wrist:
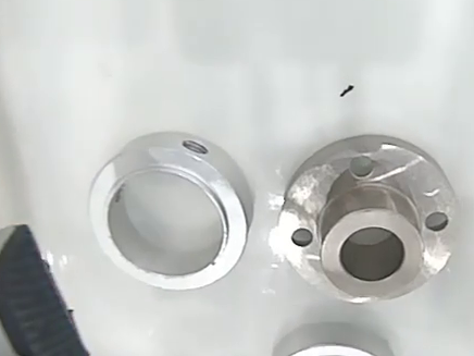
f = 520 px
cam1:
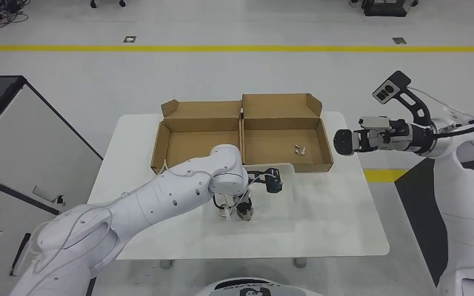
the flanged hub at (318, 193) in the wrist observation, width About 2.2 inches across.
